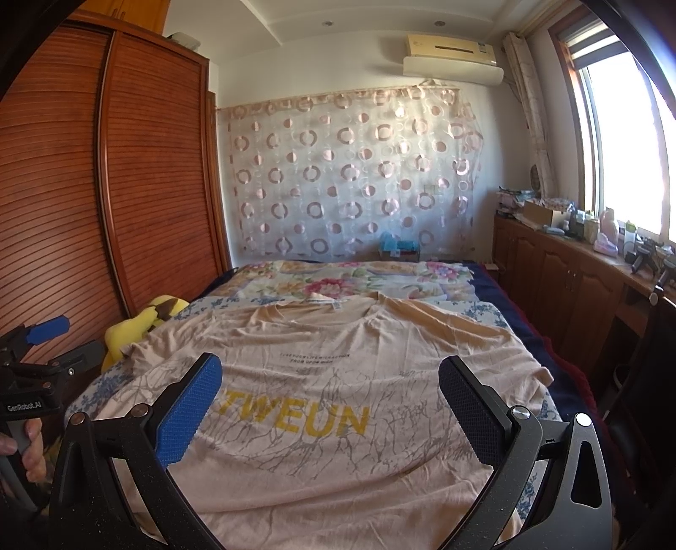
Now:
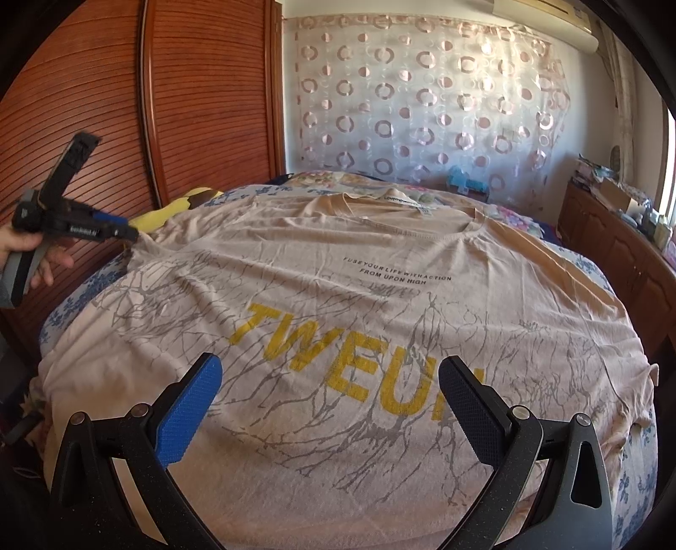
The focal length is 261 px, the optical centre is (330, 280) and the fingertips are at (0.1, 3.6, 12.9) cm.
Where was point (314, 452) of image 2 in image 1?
[273, 458]
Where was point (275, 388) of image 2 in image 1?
[249, 431]
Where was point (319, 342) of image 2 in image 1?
[269, 406]
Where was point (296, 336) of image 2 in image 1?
[256, 405]
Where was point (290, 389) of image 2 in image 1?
[257, 431]
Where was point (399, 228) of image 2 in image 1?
[315, 326]
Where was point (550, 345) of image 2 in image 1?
[422, 383]
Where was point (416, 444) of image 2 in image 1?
[327, 449]
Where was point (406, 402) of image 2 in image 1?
[320, 430]
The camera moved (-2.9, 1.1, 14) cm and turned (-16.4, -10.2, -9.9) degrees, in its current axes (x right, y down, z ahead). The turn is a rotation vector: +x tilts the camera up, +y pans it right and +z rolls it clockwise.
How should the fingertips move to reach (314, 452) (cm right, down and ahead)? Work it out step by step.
Match in image 1: (273, 458)
Lens distortion: too large to triangulate
Estimated depth ≈ 11.1 cm
Right of the camera ≈ -0.8 cm
Down from the camera ≈ 8.7 cm
Offset = (right, down, depth) - fingertips = (-0.8, 8.7, 11.1) - (0.1, 3.6, 12.9) = (-0.9, 5.1, -1.8) cm
Would closing now pinch that exact spot? no
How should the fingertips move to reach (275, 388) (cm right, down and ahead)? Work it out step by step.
Match in image 1: (249, 431)
Lens distortion: too large to triangulate
Estimated depth ≈ 14.0 cm
Right of the camera ≈ -3.2 cm
Down from the camera ≈ 6.3 cm
Offset = (right, down, depth) - fingertips = (-3.2, 6.3, 14.0) - (0.1, 3.6, 12.9) = (-3.3, 2.7, 1.1) cm
Would closing now pinch that exact spot? no
